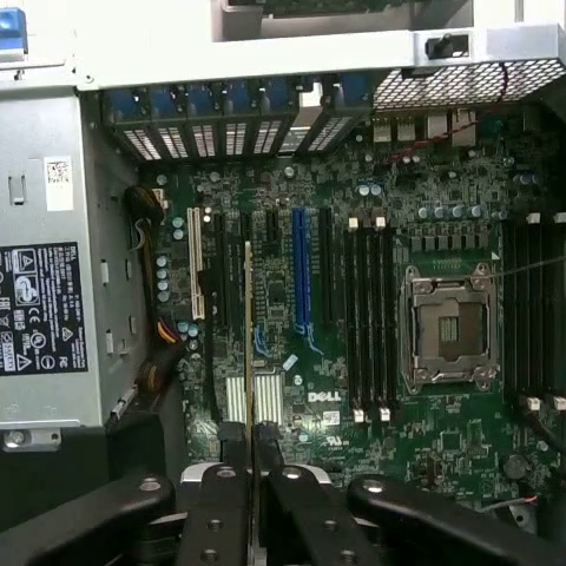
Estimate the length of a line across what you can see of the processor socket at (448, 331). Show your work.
Real size ~ 8.3 cm
Opposite edges: (447, 277), (450, 382)
Apparent size = sqrt((450 - 447)**2 + (382 - 277)**2) = 105 px
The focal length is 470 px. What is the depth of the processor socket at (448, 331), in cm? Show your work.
Distance = focal length * real size / apparent size = 470 * 8.3 / 105 = 37.2 cm
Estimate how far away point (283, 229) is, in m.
0.366
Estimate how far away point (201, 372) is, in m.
0.375
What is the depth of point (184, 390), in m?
0.377
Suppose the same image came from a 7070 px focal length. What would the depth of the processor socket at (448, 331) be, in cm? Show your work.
Distance = focal length * real size / apparent size = 7070 * 8.3 / 105 = 558.9 cm
